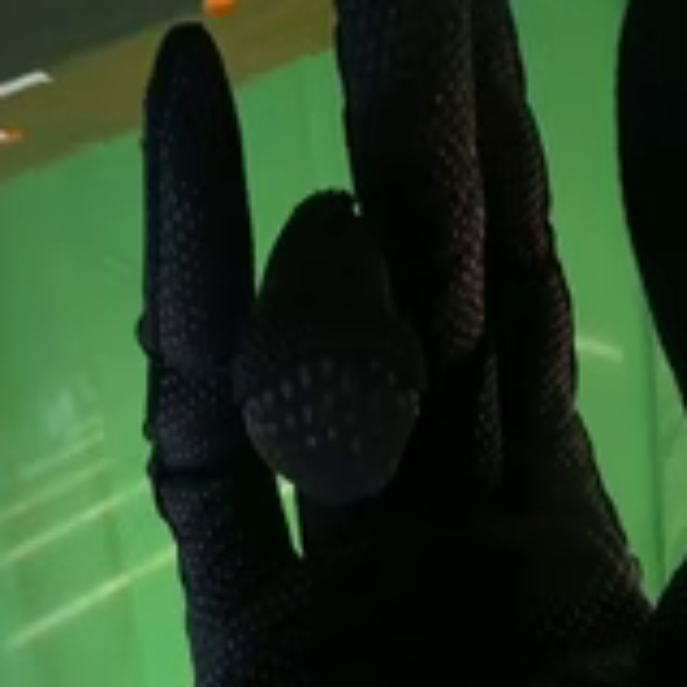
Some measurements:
Question: How far are the spot at [594, 114] and the spot at [19, 200] from each other? (Unit: cm) No need to be exact.
Answer: around 89 centimetres

Question: Looking at this photo, what's the depth of the spot at [105, 101]? (Unit: cm) No need to be exact.
Answer: around 31 centimetres

Question: which one is more distant the spot at [28, 10] or the spot at [79, 365]
Answer: the spot at [79, 365]

